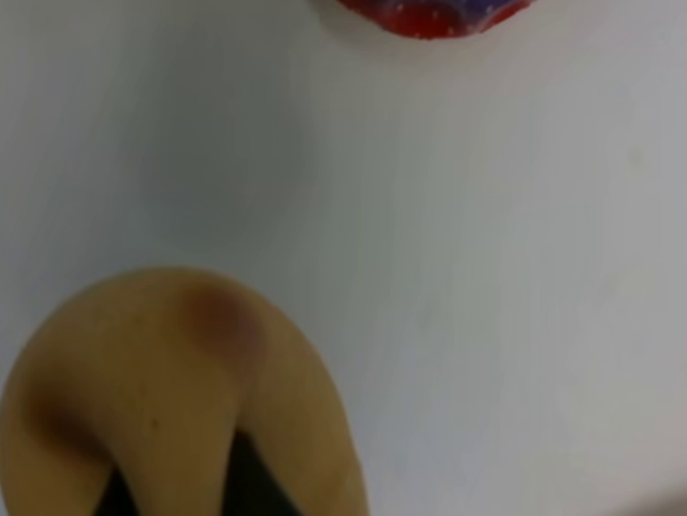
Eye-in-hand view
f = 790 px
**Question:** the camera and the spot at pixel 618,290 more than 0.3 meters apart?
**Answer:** No

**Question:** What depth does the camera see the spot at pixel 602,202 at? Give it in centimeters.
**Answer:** The camera is 20.4 centimeters from the spot at pixel 602,202.

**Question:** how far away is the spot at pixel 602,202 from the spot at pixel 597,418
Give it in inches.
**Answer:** roughly 2.2 inches

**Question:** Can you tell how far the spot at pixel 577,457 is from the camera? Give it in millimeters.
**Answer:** Depth: 216 millimeters.

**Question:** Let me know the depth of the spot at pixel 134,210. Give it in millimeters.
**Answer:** It's roughly 200 millimeters from the lens.

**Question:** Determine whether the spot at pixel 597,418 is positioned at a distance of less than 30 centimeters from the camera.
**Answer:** Yes

